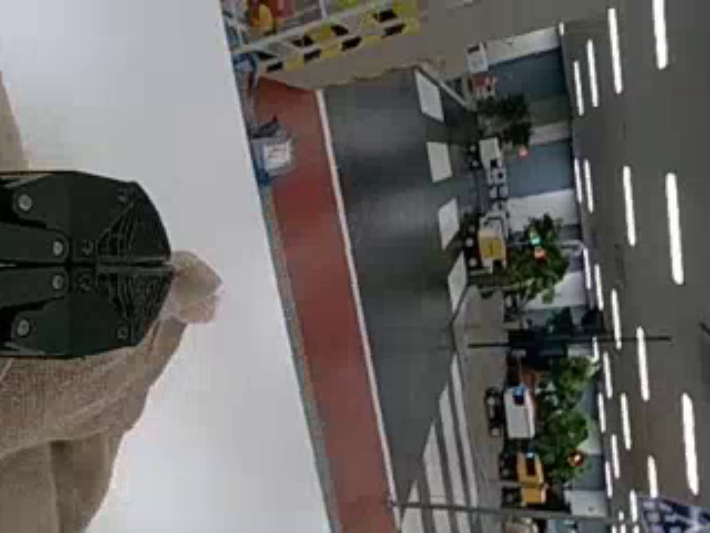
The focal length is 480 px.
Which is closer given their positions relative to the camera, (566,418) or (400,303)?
(400,303)

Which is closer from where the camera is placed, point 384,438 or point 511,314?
point 384,438

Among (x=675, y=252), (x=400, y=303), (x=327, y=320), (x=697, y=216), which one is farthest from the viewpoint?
(x=675, y=252)

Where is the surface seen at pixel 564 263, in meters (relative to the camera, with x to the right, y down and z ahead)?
(3.847, -0.062, 9.020)

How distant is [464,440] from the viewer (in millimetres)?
6368

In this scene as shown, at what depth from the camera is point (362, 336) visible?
3.38 m

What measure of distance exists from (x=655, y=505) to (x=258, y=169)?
2998mm

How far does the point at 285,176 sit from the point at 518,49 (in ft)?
36.11

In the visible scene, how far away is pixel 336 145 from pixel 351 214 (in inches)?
19.47

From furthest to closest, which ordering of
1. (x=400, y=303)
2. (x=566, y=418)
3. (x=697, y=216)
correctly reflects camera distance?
1. (x=566, y=418)
2. (x=697, y=216)
3. (x=400, y=303)

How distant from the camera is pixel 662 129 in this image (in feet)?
18.96

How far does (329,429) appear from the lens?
9.120ft

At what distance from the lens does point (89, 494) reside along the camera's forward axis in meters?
0.32

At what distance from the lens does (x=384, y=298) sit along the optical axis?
3.94 metres

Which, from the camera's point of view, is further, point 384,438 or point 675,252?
point 675,252

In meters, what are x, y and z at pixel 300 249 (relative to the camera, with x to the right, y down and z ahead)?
(-0.304, -0.092, 2.660)

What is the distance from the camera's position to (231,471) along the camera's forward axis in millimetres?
493

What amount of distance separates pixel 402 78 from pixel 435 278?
7.943ft

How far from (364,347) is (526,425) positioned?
621.6 centimetres

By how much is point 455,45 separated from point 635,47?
529.9 cm

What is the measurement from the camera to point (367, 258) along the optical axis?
3663 millimetres

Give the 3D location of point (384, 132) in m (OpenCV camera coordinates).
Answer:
(0.277, -1.267, 4.547)

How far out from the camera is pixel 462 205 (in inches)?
362.21
